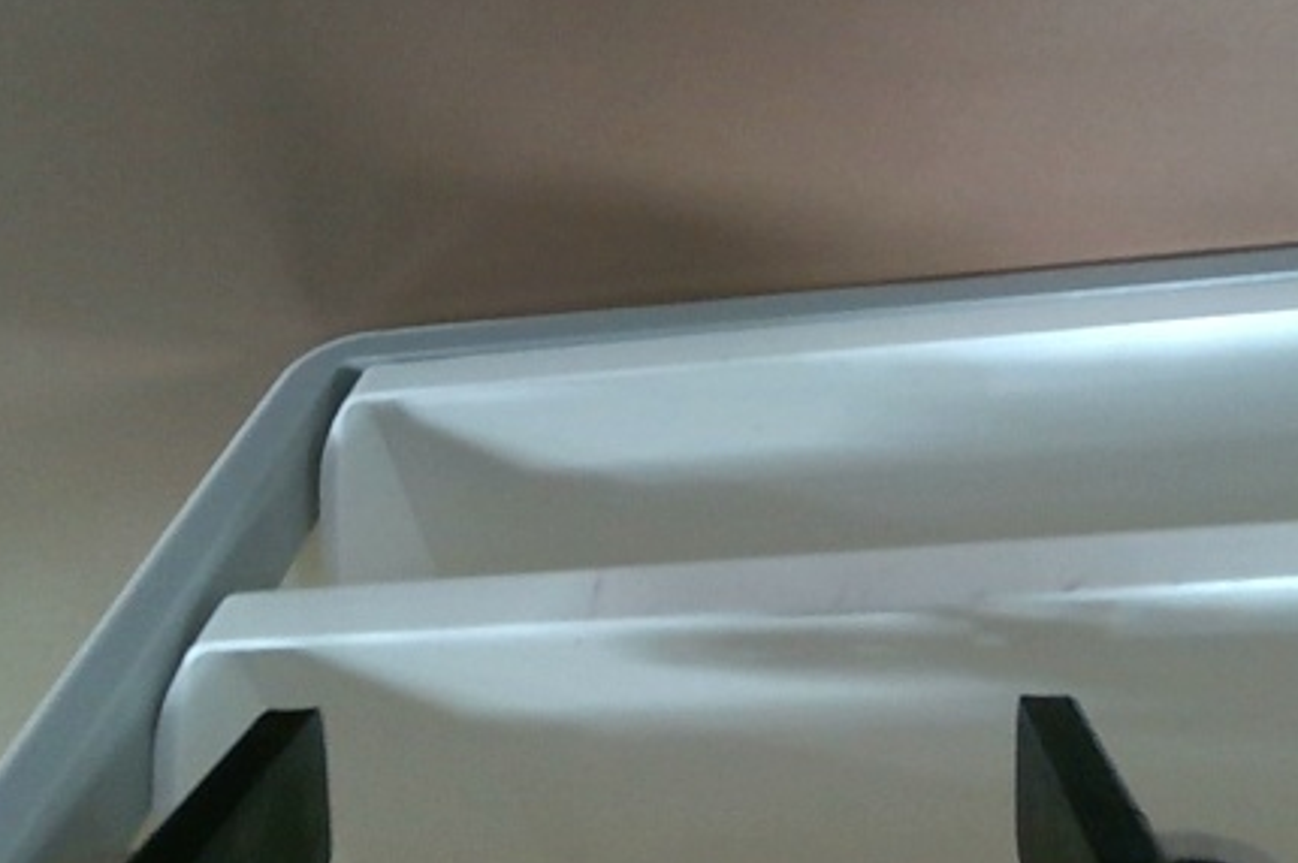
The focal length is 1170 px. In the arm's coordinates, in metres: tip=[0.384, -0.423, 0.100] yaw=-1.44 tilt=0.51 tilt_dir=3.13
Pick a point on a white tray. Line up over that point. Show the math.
White tray: pixel (985, 423)
Going straight down, the gripper lands at: (692, 625)
Gap right in the image ≈ 0.052 m
Gap up in the image ≈ -0.012 m, ignoring height (the point only appears above the landing spot because of the viewpoint)
Image right, in the arm's axes = (cos(yaw), sin(yaw)) = (cos(-1.44), sin(-1.44)) = (0.130, -0.991)
Image up, in the arm's axes = (-sin(yaw), cos(yaw)) = (0.991, 0.130)
Move = gap right × image right + gap up × image up = 0.052 × (0.130, -0.991) + (-0.012) × (0.991, 0.130) = (-0.005, -0.053) m
New position = tip + move = (0.384, -0.423) + (-0.005, -0.053) = (0.379, -0.476) m
Length of the move = √((-0.005)² + (-0.053)²) = 0.053 m
Lined up before the move (within 0.02 m)? 0.053 ≥ 0.02, so no
